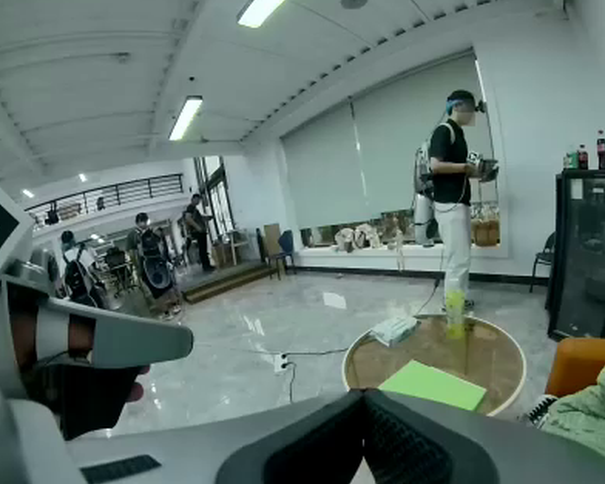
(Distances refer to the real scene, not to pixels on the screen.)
Operator: How much is the distance from the spot at pixel (557, 379) to the spot at pixel (568, 161)? Say it as you would aloud.
Robot: One hundred twenty-seven centimetres.
Operator: Camera-to-spot at pixel (403, 335) range? Say it as you would aloud.
Robot: Seventy-three centimetres.
Operator: From this vantage point, how far off is the spot at pixel (554, 185)? Say it as you would aloud.
Robot: One hundred twenty-nine centimetres.
